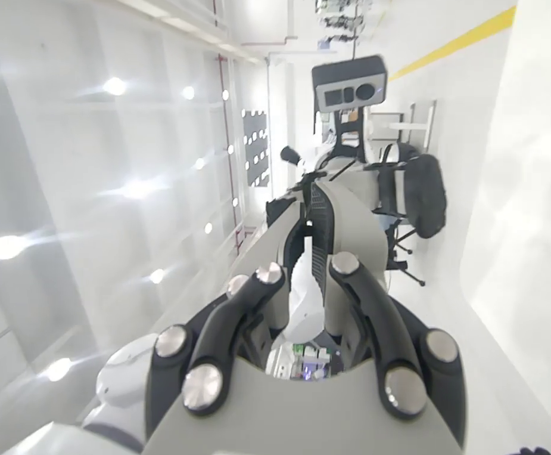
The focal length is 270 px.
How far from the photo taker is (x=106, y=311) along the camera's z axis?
4790mm

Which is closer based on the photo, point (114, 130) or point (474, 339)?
point (474, 339)

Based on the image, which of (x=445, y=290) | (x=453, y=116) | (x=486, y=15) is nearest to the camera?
(x=486, y=15)

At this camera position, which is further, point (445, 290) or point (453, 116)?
point (445, 290)

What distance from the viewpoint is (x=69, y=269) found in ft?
14.071

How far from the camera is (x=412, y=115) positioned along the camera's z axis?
2.859 metres

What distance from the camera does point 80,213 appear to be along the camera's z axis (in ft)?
14.194

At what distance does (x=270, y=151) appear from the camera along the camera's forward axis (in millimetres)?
8092

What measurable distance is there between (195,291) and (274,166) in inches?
163.12

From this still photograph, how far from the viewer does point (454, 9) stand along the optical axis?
1.880m

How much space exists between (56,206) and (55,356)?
2.040m

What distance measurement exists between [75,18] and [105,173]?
2339 mm

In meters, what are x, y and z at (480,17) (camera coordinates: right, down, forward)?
(1.411, -1.442, 1.524)

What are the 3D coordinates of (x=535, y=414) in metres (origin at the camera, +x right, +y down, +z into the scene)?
(1.215, 0.865, 1.190)

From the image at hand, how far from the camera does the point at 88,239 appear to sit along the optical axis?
14.605 feet

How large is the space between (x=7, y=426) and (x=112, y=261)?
2121mm

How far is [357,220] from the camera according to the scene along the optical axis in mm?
102

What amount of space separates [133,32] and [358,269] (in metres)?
6.583

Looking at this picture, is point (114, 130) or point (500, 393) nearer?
point (500, 393)

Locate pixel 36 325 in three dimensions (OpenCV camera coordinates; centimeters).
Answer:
(-303.2, 121.6, 399.5)

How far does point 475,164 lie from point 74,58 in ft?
17.858

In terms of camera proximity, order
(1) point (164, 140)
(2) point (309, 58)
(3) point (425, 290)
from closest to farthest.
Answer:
(3) point (425, 290)
(1) point (164, 140)
(2) point (309, 58)

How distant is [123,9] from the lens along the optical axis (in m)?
4.730
